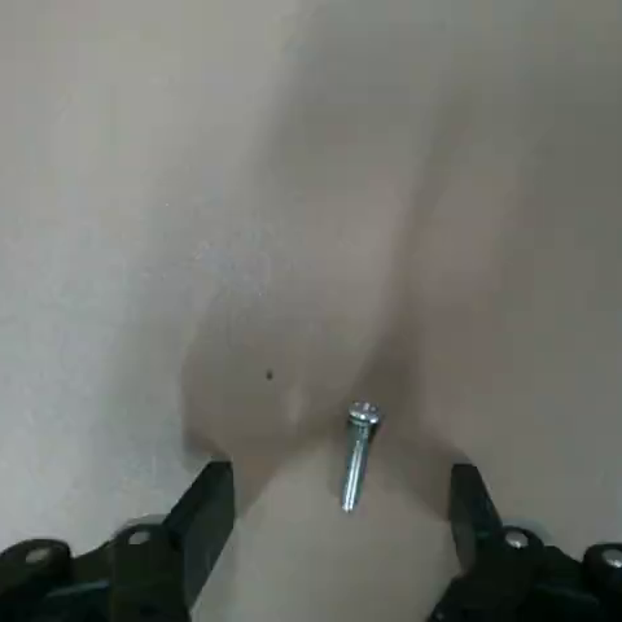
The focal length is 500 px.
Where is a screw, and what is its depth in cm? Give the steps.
Position in the image: (358, 456)
Endpoints: (352, 509), (366, 402)
Size in the image = sqrt((366 - 352)^2 + (509 - 402)^2) = 108 px
Actual size ≈ 3.4 cm
Distance from the camera = focal length * actual size / size in the image = 500 * 3.4 / 108 = 15.7 cm
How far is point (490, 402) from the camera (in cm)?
14.7
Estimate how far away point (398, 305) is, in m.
0.142
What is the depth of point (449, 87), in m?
0.131
